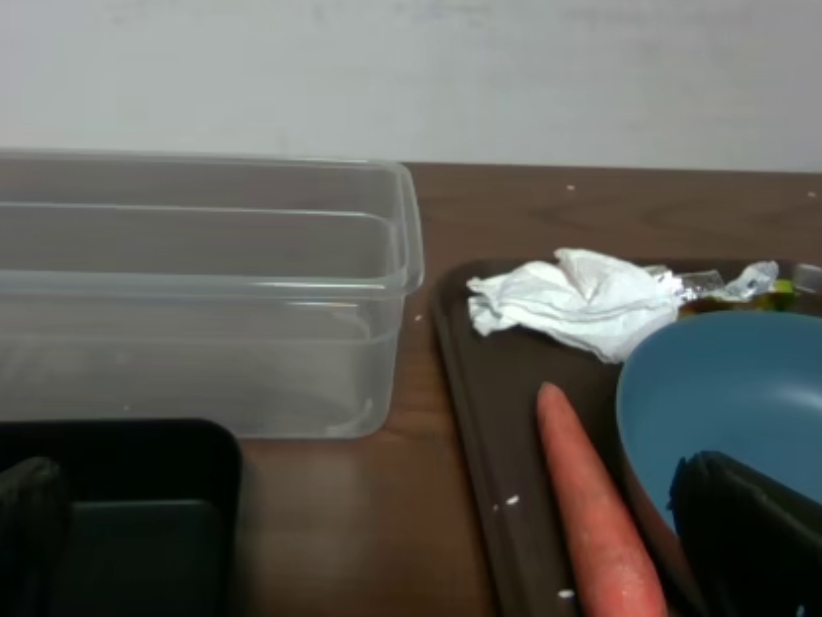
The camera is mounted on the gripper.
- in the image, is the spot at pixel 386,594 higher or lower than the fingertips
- Lower
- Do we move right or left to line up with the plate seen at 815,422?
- Right
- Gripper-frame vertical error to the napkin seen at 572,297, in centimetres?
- 11.6 centimetres down
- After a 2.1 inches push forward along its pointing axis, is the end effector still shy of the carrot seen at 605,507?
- Yes
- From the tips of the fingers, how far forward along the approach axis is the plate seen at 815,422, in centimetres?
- Around 18.4 centimetres
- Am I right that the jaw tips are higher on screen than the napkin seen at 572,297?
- No
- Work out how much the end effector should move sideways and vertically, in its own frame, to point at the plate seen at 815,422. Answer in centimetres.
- 22.4 centimetres right and 14.3 centimetres down
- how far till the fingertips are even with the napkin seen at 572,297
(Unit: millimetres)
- Around 264 millimetres
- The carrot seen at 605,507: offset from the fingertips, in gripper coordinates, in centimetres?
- 9.2 centimetres right, 12.7 centimetres down and 11.4 centimetres forward
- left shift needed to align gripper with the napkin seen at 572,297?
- No
